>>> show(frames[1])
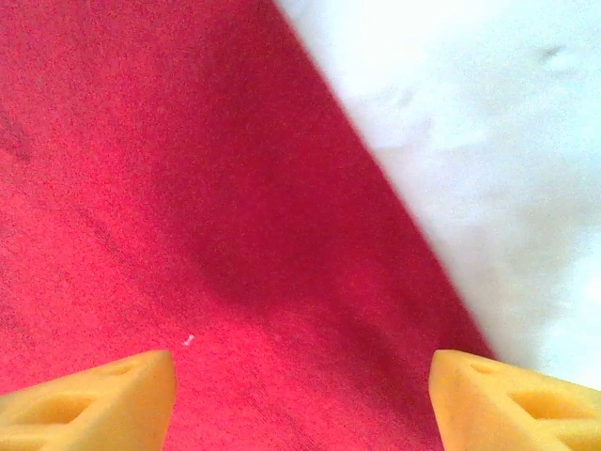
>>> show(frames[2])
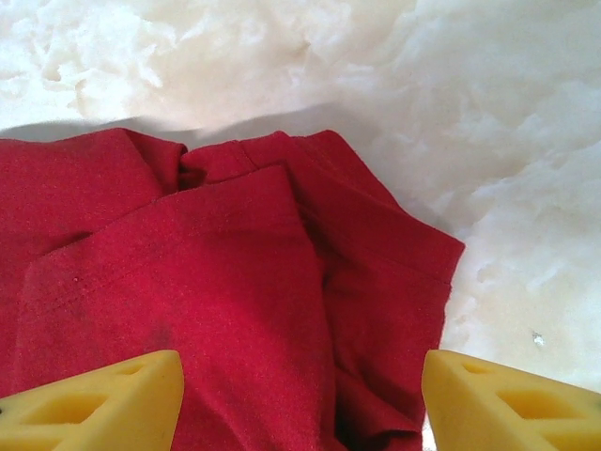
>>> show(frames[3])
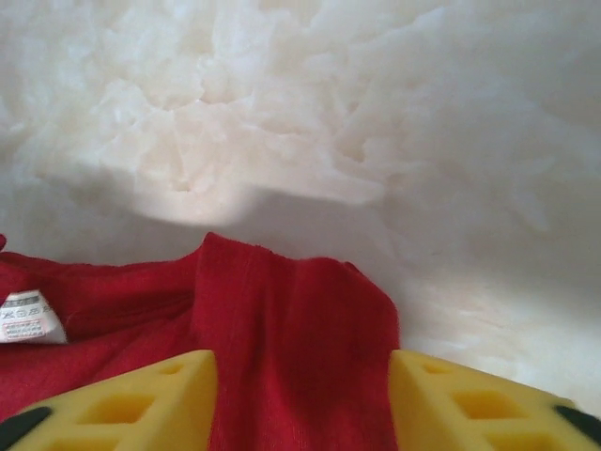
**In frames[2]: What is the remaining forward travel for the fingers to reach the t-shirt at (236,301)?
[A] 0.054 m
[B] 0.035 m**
[A] 0.054 m

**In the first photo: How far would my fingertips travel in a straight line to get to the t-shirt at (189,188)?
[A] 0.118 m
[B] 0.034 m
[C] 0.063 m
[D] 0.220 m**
[C] 0.063 m

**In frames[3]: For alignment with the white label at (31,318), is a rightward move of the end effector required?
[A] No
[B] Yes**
[A] No

